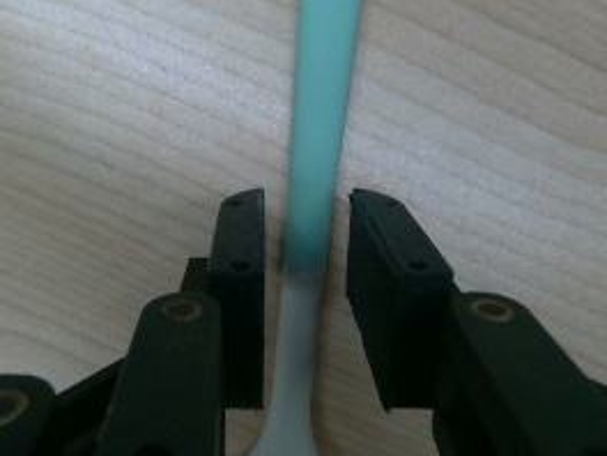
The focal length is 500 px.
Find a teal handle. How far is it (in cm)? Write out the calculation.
Pixel: (318, 95)
Edge pixels: (295, 93), (347, 99)
Size in the image = √((347 - 295)² + (99 - 93)²) = 52 px
Actual size ≈ 1.2 cm
Distance = focal length · actual size / size in the image = 500 · 1.2 / 52 = 11.5 cm
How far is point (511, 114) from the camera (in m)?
0.119
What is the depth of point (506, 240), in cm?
12.1
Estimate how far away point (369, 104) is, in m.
0.120
